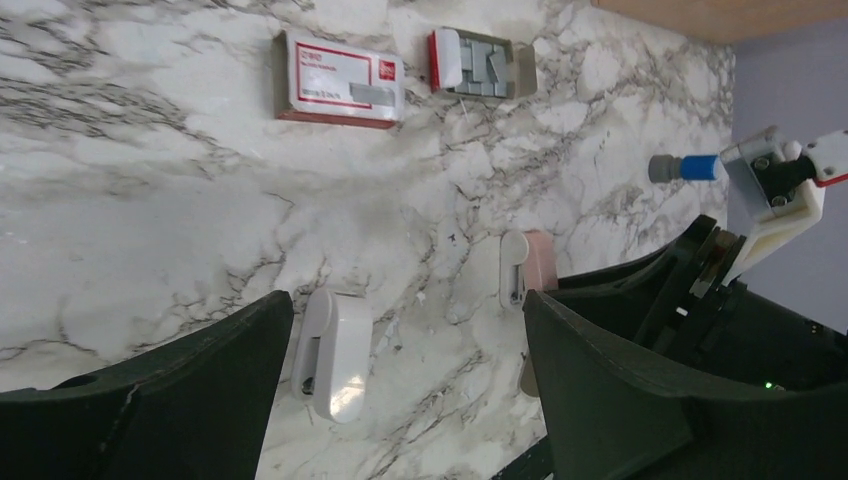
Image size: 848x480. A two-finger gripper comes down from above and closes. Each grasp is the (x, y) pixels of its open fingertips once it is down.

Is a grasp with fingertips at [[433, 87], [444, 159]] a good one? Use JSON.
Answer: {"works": false, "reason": "finger_hits_object"}

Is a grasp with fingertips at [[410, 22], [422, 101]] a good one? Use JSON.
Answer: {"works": false, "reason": "slips"}

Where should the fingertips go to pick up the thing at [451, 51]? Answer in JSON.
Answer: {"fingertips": [[400, 61], [465, 66]]}

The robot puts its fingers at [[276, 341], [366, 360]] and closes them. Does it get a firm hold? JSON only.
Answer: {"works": true}

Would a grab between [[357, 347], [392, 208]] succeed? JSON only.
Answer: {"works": false, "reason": "finger_hits_object"}

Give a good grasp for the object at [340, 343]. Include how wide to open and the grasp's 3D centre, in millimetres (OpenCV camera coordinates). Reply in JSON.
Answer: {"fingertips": [[262, 357], [377, 355]], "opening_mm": 70, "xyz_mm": [-56, 61, 237]}

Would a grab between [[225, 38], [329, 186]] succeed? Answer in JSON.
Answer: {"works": false, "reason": "slips"}

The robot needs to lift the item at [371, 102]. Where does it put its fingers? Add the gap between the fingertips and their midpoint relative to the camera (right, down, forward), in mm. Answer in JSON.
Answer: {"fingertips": [[337, 29], [338, 143]], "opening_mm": 60, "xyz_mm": [-48, -85, 232]}

